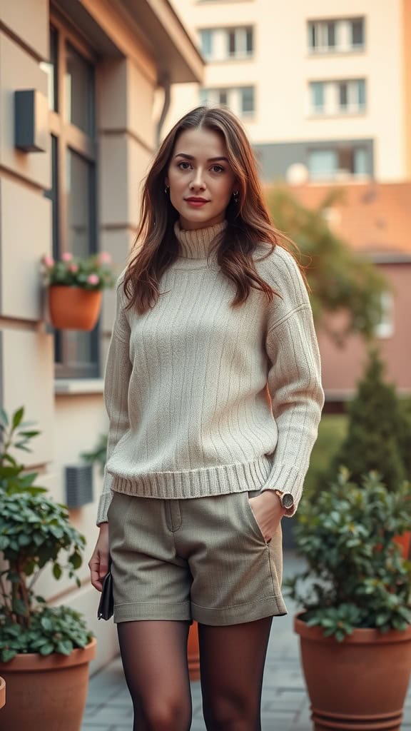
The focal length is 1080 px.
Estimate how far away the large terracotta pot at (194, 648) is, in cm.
548.4
